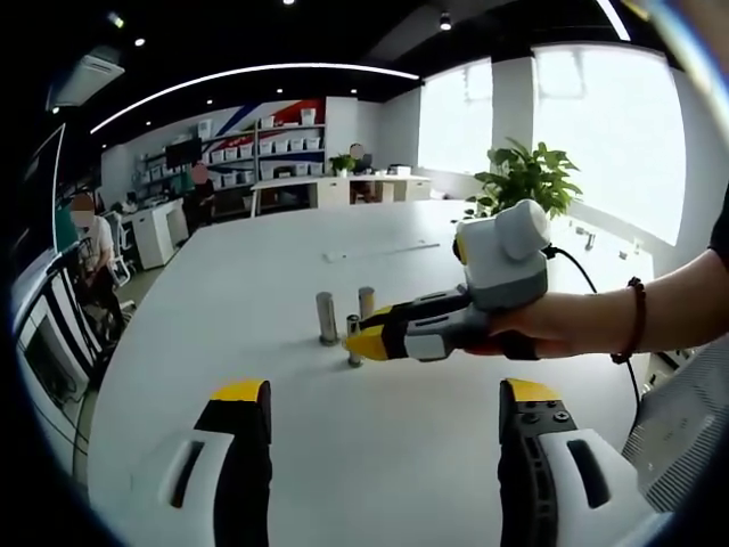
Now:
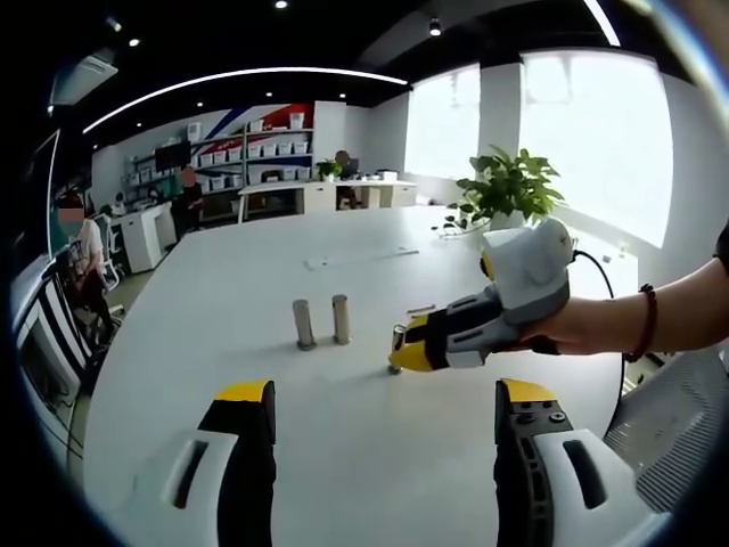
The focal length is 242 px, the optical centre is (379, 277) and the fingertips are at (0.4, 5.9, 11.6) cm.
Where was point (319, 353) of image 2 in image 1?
[341, 349]
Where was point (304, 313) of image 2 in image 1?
[328, 307]
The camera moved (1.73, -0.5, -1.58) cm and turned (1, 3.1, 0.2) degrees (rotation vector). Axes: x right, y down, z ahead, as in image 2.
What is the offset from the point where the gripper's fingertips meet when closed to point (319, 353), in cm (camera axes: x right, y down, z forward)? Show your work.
In image 1: (341, 349)
Lens distortion: too large to triangulate
Estimated depth ≈ 28.6 cm
Right of the camera ≈ -7.5 cm
Down from the camera ≈ 9.5 cm
Offset = (right, down, depth) - fingertips = (-7.5, 9.5, 28.6) - (0.4, 5.9, 11.6) = (-7.9, 3.6, 17.0) cm
Is that point where the fingertips would close? no
